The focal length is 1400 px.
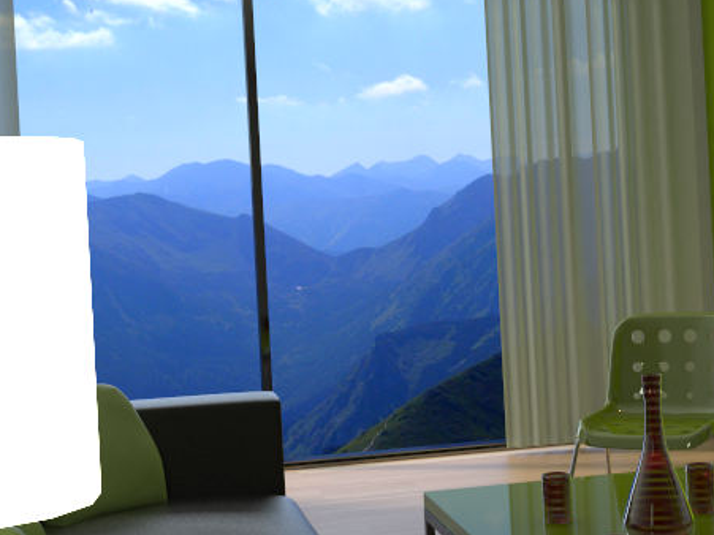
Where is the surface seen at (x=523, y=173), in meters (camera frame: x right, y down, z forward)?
(0.79, -0.44, 6.58)

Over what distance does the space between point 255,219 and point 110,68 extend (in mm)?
6310

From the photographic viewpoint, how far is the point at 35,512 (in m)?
1.48

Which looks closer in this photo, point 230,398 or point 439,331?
point 230,398

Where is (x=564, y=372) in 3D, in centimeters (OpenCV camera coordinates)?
(99, 50, 665)

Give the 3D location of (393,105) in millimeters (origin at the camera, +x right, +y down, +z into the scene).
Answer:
(334, -1479, 12754)

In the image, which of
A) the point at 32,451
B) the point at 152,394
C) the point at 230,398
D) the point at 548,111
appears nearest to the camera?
the point at 32,451

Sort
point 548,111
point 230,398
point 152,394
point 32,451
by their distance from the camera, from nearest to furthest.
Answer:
point 32,451 → point 230,398 → point 548,111 → point 152,394

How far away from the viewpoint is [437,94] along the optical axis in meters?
12.7

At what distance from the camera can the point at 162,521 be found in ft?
12.1

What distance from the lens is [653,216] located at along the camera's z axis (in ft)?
22.0

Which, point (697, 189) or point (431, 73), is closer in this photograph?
point (697, 189)

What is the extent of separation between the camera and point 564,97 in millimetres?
6577

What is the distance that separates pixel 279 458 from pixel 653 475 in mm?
1360

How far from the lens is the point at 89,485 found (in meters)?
1.55

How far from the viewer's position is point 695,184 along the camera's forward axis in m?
6.69

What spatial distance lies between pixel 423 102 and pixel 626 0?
611cm

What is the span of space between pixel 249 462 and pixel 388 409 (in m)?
8.71

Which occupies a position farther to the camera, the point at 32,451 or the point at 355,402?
the point at 355,402

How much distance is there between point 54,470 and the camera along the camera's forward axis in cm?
149

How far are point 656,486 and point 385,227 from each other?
9.66 m

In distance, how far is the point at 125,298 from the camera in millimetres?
12516

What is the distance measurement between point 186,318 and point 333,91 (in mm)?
2434
